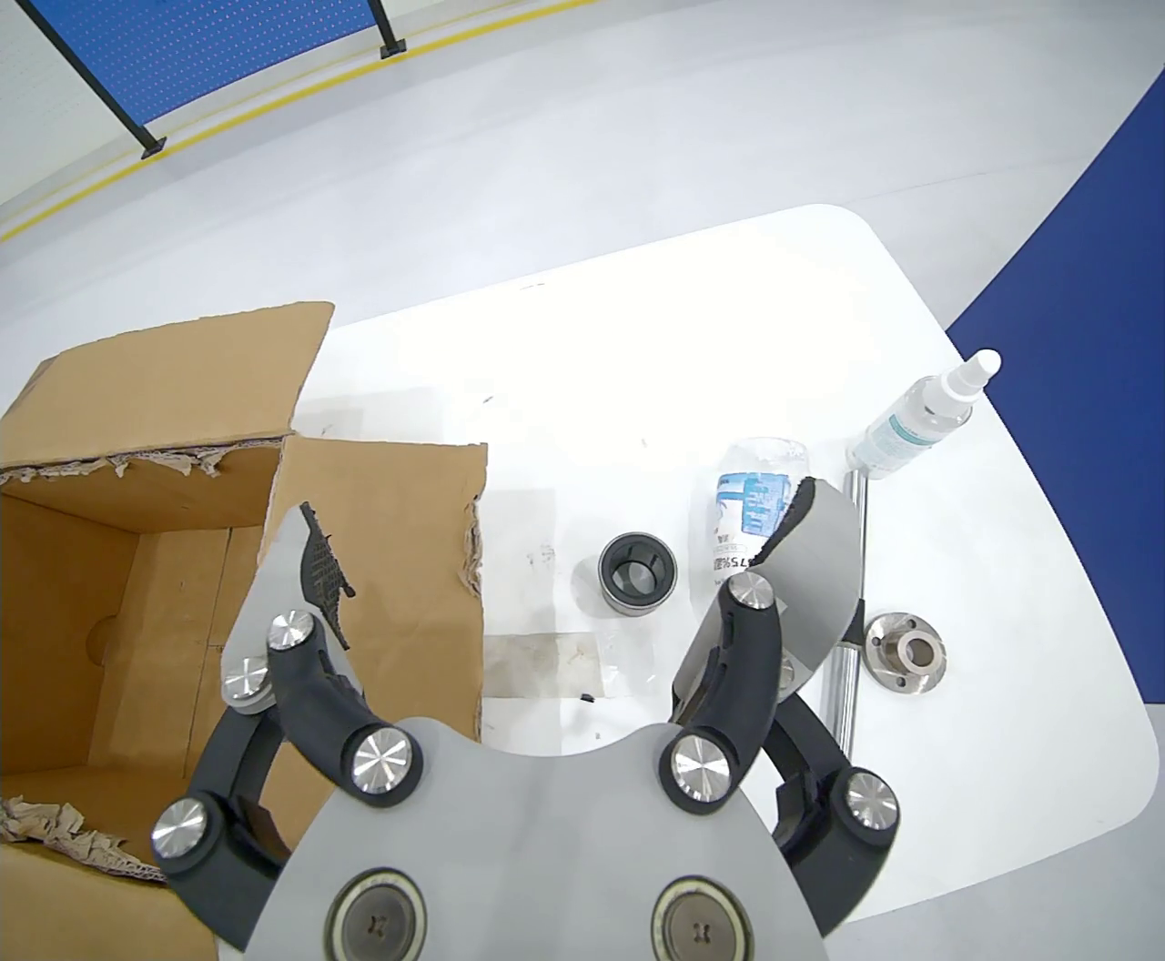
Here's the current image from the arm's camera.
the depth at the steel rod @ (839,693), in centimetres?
30.0 cm, roughly.
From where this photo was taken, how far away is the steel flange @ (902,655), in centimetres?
Looks like 29.1 cm.
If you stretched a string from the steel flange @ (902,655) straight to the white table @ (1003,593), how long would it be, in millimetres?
Straight line: 113 mm.
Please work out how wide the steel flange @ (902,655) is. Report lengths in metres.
It's about 0.053 m across.
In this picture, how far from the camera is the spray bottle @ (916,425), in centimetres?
28.6 cm from the camera.
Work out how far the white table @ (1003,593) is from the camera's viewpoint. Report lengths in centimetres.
It's 31.3 cm away.
